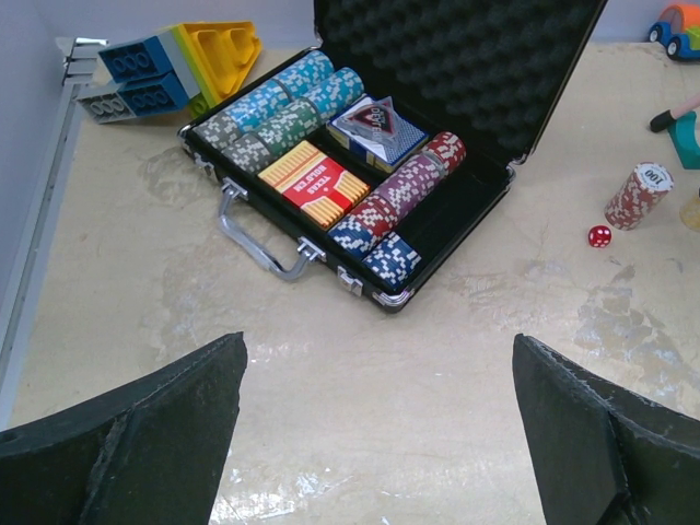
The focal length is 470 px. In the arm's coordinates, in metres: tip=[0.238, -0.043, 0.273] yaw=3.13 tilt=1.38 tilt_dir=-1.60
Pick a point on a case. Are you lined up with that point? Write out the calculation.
Case: pixel (469, 60)
Where the gripper would land if lowered straight down: (367, 466)
Gap right in the image ≈ 0.086 m
Gap up in the image ≈ 0.354 m
Image right, in the arm's axes = (cos(yaw), sin(yaw)) = (cos(3.13), sin(3.13)) = (-1.000, 0.012)
Image up, in the arm's axes = (-sin(yaw), cos(yaw)) = (-0.012, -1.000)
Move = gap right * image right + gap up * image up = 0.086 * (-1.000, 0.012) + 0.354 * (-0.012, -1.000) = (-0.090, -0.353) m
New position = tip + move = (0.238, -0.043) + (-0.090, -0.353) = (0.148, -0.396) m
Length of the move = sqrt((-0.090)^2 + (-0.353)^2) = 0.364 m
Lined up (within 0.02 m)? 0.364 >= 0.02, so no
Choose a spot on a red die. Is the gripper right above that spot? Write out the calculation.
Red die: pixel (598, 235)
Where the gripper would land if lowered straight down: (367, 466)
Gap right in the image ≈ 0.231 m
Gap up in the image ≈ 0.222 m
Image right, in the arm's axes = (cos(yaw), sin(yaw)) = (cos(3.13), sin(3.13)) = (-1.000, 0.012)
Image up, in the arm's axes = (-sin(yaw), cos(yaw)) = (-0.012, -1.000)
Move = gap right * image right + gap up * image up = 0.231 * (-1.000, 0.012) + 0.222 * (-0.012, -1.000) = (-0.234, -0.219) m
New position = tip + move = (0.238, -0.043) + (-0.234, -0.219) = (0.004, -0.262) m
Length of the move = sqrt((-0.234)^2 + (-0.219)^2) = 0.320 m
Lined up (within 0.02 m)? 0.320 >= 0.02, so no
